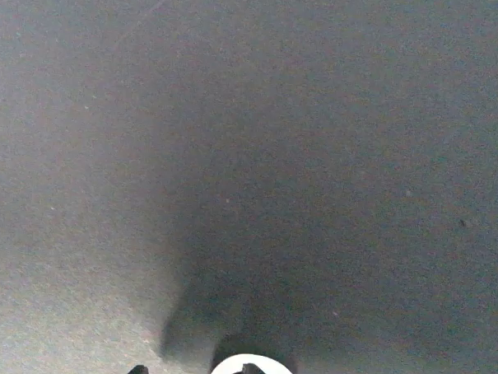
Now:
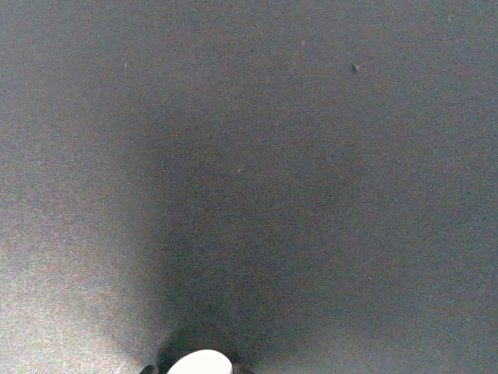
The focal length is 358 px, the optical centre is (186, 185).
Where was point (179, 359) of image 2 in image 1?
out of view
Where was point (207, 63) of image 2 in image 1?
[305, 206]
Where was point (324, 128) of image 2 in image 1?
[427, 282]
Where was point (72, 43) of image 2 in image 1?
[175, 175]
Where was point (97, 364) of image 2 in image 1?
out of view
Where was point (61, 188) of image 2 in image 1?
[157, 309]
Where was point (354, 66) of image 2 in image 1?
[463, 221]
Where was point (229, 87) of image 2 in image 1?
[327, 231]
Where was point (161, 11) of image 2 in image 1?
[263, 152]
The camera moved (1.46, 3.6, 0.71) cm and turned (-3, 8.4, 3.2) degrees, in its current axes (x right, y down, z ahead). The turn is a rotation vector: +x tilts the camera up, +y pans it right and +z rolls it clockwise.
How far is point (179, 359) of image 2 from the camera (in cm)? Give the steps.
Match in image 1: out of view, so can't triangulate
Depth by eye ≈ 11.2 cm
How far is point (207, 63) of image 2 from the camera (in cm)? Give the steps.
Match in image 1: (305, 206)
Lens distortion: small
With the camera's turn undone = (305, 206) rotated by (3, -8.4, -3.2) degrees = (249, 182)
Parallax in y = 182 - 63 = 119 px
Pixels from centre = 182 - 185 = -3 px
Depth = (focal length × move down - pixels from centre × move ahead) / parallax = (358 × 3.6 - (-3) × 0.71) / 119 = (1288.8 - (-2.13)) / 119 = 1290.93 / 119 = 10.8 cm
